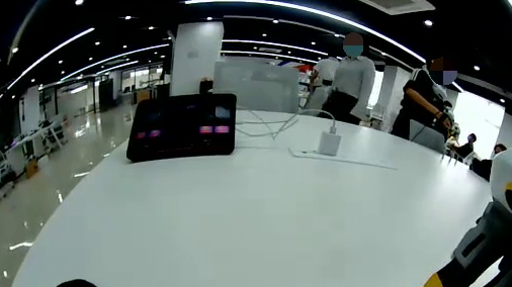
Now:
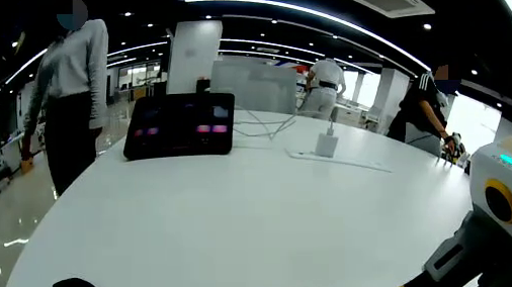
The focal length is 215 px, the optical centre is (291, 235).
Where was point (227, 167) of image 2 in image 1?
[230, 167]
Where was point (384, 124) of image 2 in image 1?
[388, 122]
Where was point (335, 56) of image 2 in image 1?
[338, 54]
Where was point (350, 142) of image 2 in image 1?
[354, 141]
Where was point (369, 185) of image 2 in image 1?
[374, 183]
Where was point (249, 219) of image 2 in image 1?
[251, 219]
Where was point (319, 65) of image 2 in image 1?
[322, 64]
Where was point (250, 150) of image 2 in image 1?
[253, 149]
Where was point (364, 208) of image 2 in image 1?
[369, 206]
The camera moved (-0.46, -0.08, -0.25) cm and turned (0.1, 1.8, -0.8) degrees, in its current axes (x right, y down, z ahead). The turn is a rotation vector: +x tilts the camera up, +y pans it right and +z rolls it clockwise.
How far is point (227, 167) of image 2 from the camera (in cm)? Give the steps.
Same point in image 1: (230, 167)
Lens distortion: small
Corrected for the turn = (230, 167) rotated by (-0.1, -1.8, 0.8) degrees = (224, 166)
Disparity in x = 224 − 227 = -3 px, too small to triangulate
Estimated depth ≈ 35.5 cm
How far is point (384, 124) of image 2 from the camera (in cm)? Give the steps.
Same point in image 1: (388, 122)
Lens distortion: too large to triangulate
Estimated depth ≈ 479.4 cm
